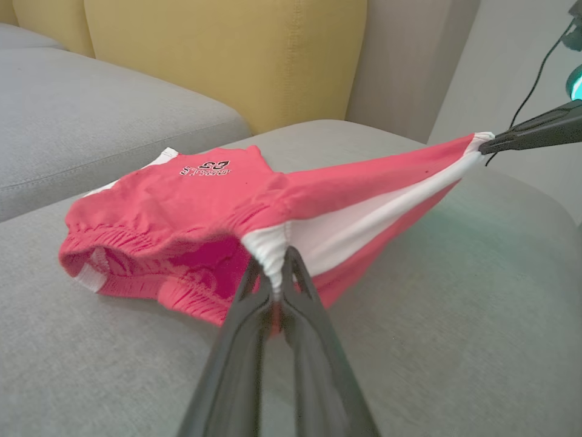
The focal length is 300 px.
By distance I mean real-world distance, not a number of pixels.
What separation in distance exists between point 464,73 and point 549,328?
87.8 cm

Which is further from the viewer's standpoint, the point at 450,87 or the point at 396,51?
the point at 450,87

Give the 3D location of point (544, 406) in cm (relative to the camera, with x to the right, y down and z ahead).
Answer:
(17.8, 13.2, 20.1)

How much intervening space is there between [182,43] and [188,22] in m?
0.063

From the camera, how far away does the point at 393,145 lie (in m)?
0.529

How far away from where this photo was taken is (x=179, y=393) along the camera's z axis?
0.157 m

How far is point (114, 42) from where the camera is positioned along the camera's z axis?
1.092 metres

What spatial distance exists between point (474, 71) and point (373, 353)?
986 millimetres

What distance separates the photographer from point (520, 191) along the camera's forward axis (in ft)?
1.505

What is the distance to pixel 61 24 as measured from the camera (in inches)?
51.85

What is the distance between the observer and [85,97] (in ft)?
1.926

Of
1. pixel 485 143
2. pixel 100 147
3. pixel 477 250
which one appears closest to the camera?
pixel 485 143

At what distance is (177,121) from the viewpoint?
23.41 inches

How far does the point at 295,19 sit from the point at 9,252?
25.26 inches

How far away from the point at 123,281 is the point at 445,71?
95.0 cm

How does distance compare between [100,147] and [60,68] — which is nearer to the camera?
[100,147]

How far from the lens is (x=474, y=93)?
0.910 metres

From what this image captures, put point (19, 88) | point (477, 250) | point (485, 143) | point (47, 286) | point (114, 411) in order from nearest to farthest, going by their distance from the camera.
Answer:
point (114, 411) → point (47, 286) → point (485, 143) → point (477, 250) → point (19, 88)

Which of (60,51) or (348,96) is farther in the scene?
(60,51)

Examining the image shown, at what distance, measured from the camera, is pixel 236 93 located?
76.7 cm

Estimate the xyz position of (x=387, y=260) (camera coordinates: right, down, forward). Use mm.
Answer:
(87, 38, 271)

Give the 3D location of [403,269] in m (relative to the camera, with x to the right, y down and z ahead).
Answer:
(0.100, 0.046, 0.268)

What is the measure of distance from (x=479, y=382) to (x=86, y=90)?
81.6 centimetres
